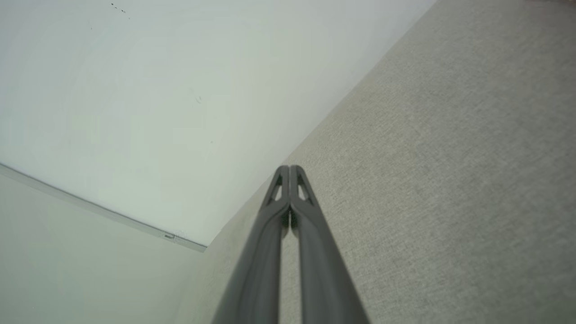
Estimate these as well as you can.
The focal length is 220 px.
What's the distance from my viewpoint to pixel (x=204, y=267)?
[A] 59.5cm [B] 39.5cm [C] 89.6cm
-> A
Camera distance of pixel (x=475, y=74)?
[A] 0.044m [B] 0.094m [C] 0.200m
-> C
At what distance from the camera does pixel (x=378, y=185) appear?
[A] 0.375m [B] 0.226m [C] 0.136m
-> B
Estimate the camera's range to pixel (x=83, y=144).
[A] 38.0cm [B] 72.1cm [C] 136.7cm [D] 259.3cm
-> B
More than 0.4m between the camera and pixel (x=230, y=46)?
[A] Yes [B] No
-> A
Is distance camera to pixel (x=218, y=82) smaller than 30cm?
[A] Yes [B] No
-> B
